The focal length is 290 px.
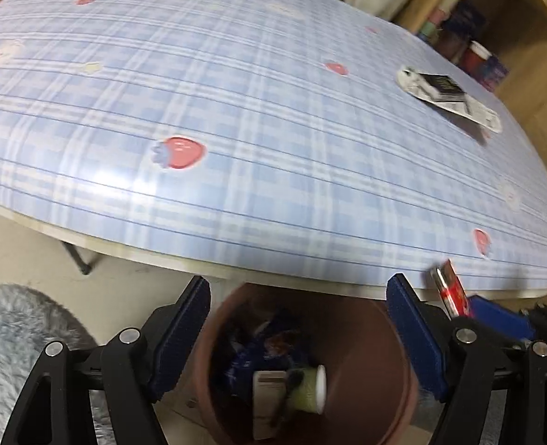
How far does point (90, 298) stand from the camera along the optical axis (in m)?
0.508

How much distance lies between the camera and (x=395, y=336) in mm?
323

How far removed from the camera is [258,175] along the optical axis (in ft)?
0.544

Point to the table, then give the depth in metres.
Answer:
[205,77], 0.196 metres

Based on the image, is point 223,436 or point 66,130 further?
point 223,436

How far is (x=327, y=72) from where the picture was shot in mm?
259

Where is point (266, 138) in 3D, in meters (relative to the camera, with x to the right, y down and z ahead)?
(-0.005, -0.055, 0.184)

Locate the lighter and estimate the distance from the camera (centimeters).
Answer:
(451, 288), 15.8 centimeters

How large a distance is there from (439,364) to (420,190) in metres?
0.178

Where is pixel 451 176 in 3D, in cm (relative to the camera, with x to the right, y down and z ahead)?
(17.5, -4.4, 24.3)

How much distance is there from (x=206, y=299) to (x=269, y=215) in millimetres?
65

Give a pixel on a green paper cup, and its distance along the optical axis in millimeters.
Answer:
(310, 389), 397 millimeters

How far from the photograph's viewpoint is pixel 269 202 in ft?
0.528

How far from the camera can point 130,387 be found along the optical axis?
57mm

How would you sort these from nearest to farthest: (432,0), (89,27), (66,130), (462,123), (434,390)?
1. (434,390)
2. (66,130)
3. (89,27)
4. (462,123)
5. (432,0)

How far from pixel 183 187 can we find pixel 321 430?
1.311 feet

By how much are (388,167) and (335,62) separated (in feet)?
0.501

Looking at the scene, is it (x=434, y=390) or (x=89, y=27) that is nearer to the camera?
(x=434, y=390)

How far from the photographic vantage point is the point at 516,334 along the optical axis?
0.133m

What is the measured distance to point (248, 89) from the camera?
0.205m
